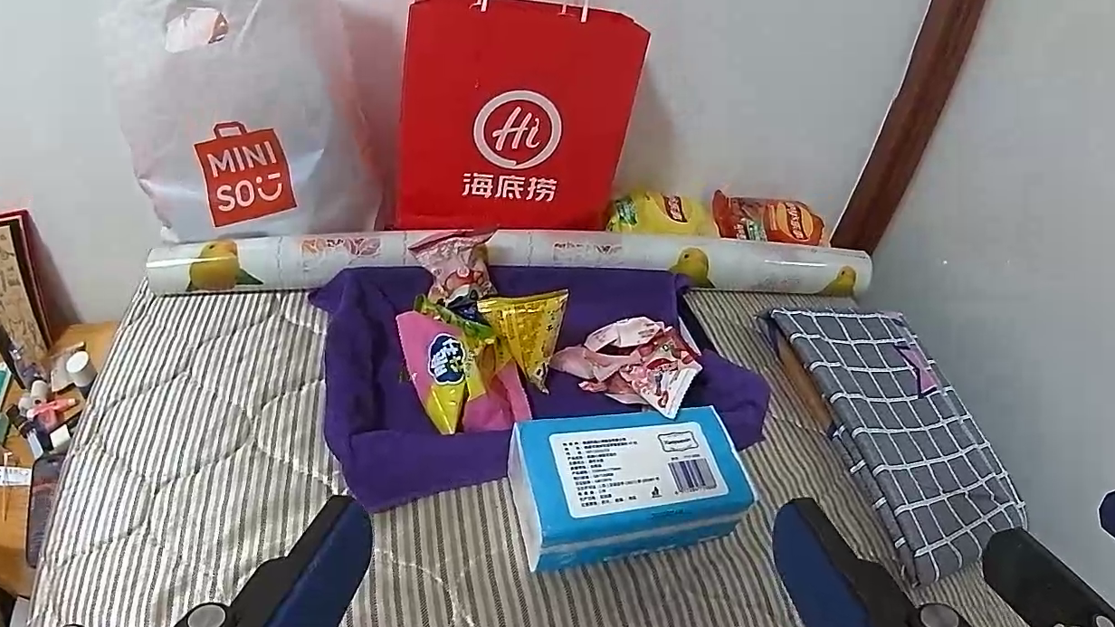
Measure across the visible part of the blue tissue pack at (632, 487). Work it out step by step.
True span ≈ 9.7 cm
Edges: (618, 414), (644, 551)
Span in pixels = √((644 - 618)² + (551 - 414)²) = 139 px
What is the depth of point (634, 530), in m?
0.34
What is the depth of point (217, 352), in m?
0.42
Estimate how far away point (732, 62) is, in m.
0.61
